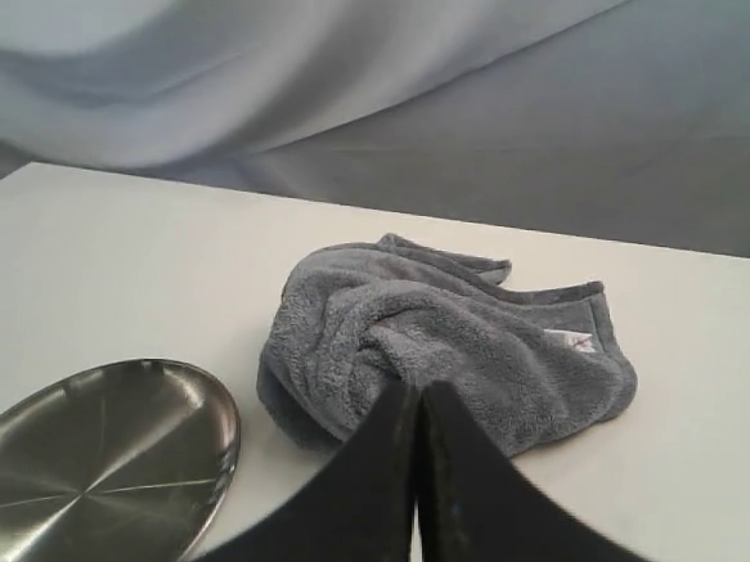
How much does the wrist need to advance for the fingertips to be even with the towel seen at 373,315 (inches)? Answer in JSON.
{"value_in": 12.1}

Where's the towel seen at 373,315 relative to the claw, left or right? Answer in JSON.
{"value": "left"}

